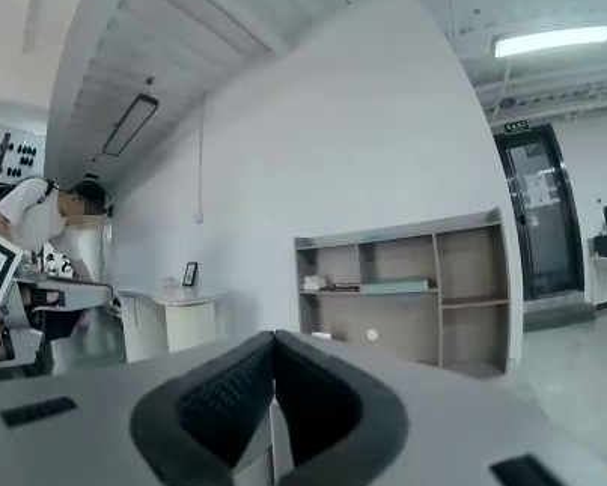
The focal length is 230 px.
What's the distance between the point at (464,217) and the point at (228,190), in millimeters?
1433 millimeters
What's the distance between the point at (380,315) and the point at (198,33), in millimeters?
2159 millimeters
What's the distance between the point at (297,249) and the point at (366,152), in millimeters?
585 millimeters
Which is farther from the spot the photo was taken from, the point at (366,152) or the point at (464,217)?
the point at (366,152)
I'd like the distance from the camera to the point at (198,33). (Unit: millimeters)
1149 millimeters
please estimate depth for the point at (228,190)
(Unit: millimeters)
1557 millimeters
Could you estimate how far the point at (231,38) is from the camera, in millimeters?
1263 millimeters
